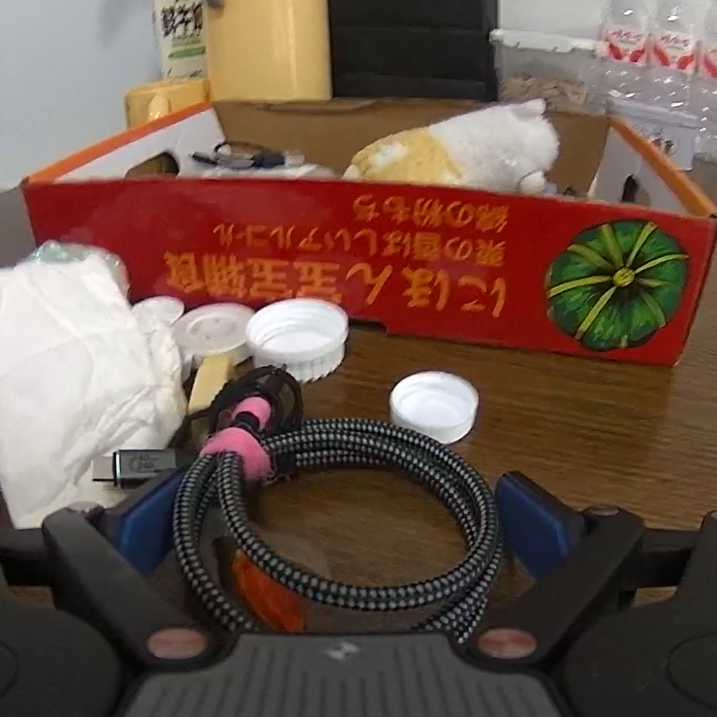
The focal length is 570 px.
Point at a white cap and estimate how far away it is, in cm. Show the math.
Pixel: (438, 405)
Endpoints: (395, 387), (474, 420)
Span in pixels = √((474 − 395)² + (420 − 387)²) = 86 px
Physical span ≈ 3.1 cm
Depth = focal length × physical span / span in pixels = 570 × 3.1 / 86 = 20.5 cm
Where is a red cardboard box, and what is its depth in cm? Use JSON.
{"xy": [598, 268], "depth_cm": 20.2}
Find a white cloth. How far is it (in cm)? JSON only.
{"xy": [72, 374], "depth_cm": 18.2}
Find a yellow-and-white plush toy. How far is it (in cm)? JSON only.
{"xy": [497, 148], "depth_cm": 27.6}
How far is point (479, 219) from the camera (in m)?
0.20
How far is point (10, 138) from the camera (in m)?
1.08
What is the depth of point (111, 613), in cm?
6.0
